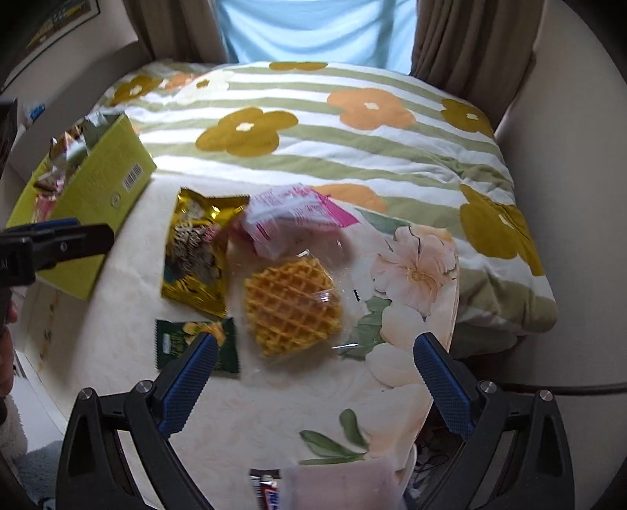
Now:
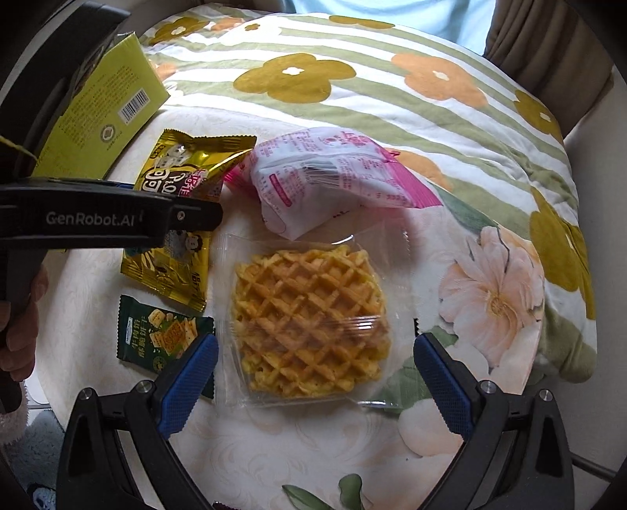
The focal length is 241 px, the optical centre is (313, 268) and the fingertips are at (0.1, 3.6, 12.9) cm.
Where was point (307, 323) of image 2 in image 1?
[291, 303]
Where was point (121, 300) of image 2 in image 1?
[157, 324]
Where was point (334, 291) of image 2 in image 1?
[302, 282]
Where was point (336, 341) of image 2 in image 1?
[309, 309]
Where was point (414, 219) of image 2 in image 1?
[346, 234]
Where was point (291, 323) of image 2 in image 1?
[282, 305]
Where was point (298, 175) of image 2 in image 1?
[272, 222]
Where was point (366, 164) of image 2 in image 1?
[309, 208]
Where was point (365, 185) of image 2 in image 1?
[310, 221]
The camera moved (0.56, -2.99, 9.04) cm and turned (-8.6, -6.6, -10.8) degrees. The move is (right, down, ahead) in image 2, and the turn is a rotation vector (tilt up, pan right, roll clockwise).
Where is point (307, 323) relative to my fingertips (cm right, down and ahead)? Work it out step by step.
In image 1: (291, 303)
Lens distortion: small
With the camera's turn undone = (291, 303) rotated by (8.6, 6.6, 10.8) degrees = (316, 265)
Shift in y = 265 - 323 = -58 px
Pixels from centre = 265 - 268 = -3 px
Depth = (focal length * move down - pixels from centre * move ahead) / shift = (241 * (-2.99) - (-3) * 9.04) / (-58) = (-720.59 - (-27.12)) / (-58) = -693.47 / (-58) = 12.0 cm
Right of the camera = (x - centre x) * depth / focal length = (307 - 313) * 12.0 / 241 = -0.3 cm
Down from the camera = (y - centre y) * depth / focal length = (323 - 268) * 12.0 / 241 = 2.7 cm
Offset = (right, down, depth) - fingertips = (-0.3, 2.7, 12.0) - (0.1, 3.6, 12.9) = (-0.4, -0.9, -0.9) cm
Between the fingers? maybe
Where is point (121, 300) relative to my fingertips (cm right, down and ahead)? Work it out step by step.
In image 1: (157, 324)
Lens distortion: too large to triangulate
Depth by eye: about 14.5 cm
Right of the camera: about -15.3 cm
Down from the camera: about 2.5 cm
Offset = (right, down, depth) - fingertips = (-15.3, 2.5, 14.5) - (0.1, 3.6, 12.9) = (-15.4, -1.1, 1.6) cm
Between the fingers? no
